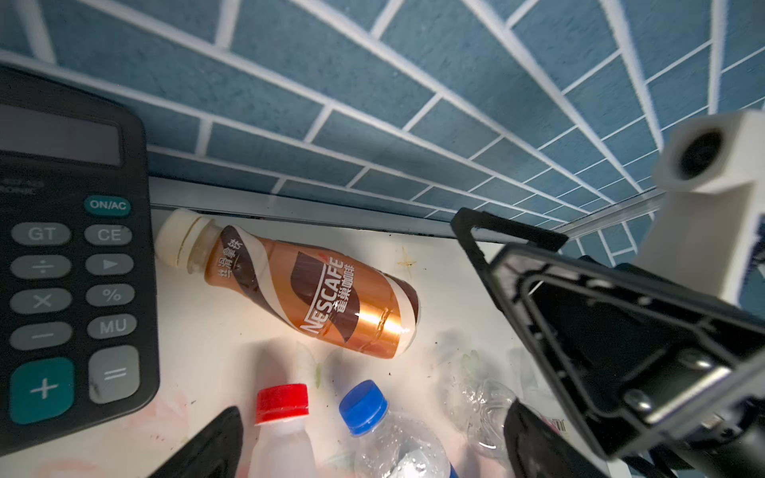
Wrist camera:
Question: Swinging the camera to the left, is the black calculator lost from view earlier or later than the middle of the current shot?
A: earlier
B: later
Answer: B

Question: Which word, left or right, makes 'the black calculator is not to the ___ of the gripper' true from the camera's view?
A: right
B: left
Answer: A

